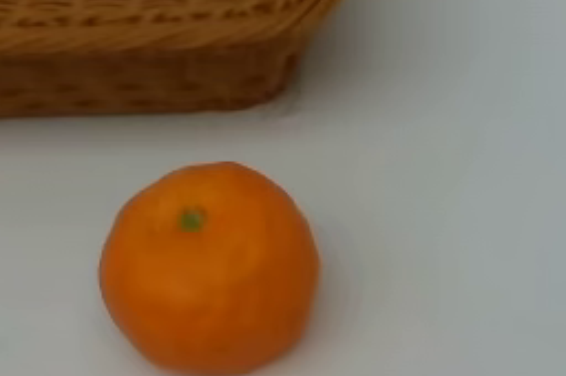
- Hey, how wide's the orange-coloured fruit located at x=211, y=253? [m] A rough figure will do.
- 0.07 metres
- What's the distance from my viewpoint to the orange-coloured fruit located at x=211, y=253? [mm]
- 418 millimetres
